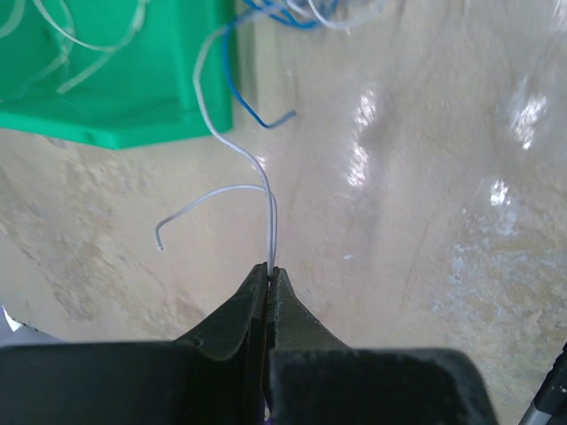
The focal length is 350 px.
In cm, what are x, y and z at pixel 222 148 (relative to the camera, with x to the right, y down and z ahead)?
(-4.7, -4.8, 24.7)

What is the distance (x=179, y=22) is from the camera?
169mm

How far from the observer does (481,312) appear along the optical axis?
22.7 centimetres

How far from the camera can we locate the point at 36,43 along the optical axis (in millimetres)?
247

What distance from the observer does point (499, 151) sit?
0.589 feet

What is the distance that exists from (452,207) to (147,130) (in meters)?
0.177

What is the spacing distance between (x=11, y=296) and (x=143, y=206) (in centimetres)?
39.8

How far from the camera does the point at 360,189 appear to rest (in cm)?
22.1

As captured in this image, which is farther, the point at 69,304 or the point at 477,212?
the point at 69,304

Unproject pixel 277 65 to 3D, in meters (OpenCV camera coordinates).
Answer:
(-0.007, -0.089, 0.204)

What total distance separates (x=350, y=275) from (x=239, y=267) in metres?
0.098

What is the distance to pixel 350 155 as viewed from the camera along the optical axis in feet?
0.697

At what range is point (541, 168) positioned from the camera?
6.90 inches

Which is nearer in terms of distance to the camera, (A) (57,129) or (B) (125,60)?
(A) (57,129)

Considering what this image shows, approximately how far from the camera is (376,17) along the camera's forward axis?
0.173 meters

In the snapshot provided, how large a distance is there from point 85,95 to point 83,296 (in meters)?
0.298

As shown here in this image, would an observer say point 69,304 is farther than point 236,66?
Yes
